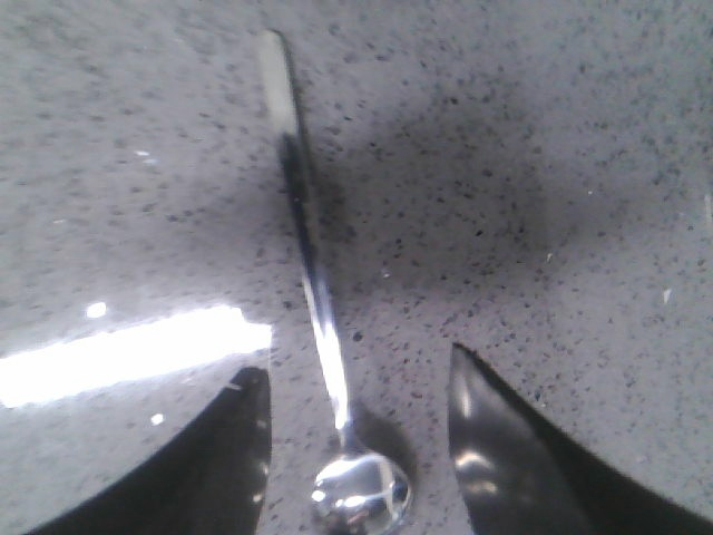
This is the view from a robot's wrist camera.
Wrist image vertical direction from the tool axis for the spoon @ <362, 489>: down
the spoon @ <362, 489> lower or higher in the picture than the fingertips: lower
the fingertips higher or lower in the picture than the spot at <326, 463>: higher
